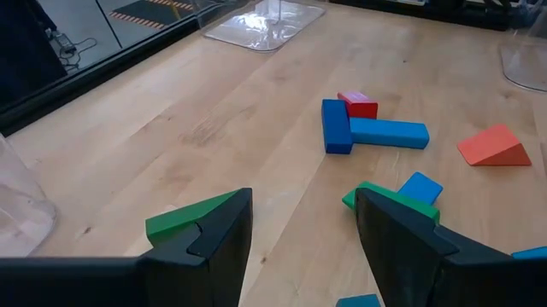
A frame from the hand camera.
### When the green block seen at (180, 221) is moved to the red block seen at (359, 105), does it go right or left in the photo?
right

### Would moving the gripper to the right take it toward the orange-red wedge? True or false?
True.

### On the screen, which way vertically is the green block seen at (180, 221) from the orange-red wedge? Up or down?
down

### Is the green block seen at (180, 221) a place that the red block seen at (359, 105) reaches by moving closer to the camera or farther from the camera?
closer

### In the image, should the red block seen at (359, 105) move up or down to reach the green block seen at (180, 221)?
down

